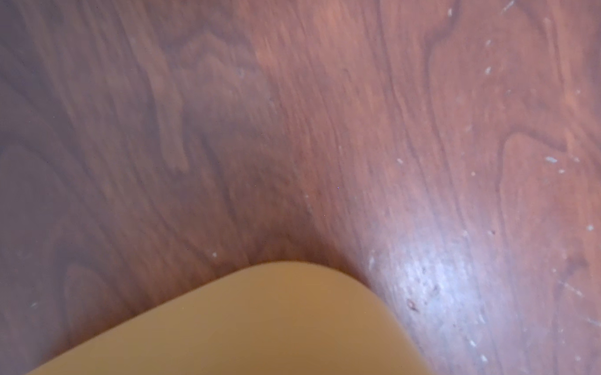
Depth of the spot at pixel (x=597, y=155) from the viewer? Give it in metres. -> roughly 0.094 m
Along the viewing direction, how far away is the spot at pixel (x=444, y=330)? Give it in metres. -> roughly 0.107 m
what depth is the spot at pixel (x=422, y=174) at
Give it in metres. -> roughly 0.096 m
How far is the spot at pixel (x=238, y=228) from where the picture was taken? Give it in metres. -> roughly 0.100 m
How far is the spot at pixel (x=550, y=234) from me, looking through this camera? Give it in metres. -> roughly 0.100 m
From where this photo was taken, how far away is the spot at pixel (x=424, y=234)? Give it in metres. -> roughly 0.100 m
